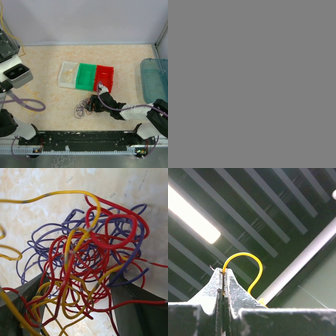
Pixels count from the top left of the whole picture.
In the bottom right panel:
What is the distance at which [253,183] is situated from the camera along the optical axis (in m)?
1.523

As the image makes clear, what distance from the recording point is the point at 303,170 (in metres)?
1.531

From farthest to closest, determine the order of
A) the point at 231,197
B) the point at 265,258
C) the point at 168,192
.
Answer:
1. the point at 265,258
2. the point at 231,197
3. the point at 168,192

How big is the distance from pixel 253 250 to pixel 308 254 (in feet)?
1.636

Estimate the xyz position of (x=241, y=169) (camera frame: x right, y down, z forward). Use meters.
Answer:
(-0.093, -0.688, 1.457)

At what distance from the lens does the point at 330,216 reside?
1.629 meters

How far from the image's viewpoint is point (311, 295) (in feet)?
4.699

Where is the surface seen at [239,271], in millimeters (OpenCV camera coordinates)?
(-142, 209, 1871)

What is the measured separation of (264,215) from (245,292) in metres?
1.540

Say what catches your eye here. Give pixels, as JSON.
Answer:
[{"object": "yellow cable", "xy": [261, 268]}]

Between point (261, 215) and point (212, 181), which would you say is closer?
point (212, 181)

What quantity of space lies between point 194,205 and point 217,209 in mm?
209

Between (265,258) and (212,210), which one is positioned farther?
(265,258)

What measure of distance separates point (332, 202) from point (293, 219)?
366 millimetres

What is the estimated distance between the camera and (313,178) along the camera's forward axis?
1574 mm

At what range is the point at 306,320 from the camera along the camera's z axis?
0.112ft

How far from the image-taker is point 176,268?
5.449ft

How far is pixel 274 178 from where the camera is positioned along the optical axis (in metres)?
1.538
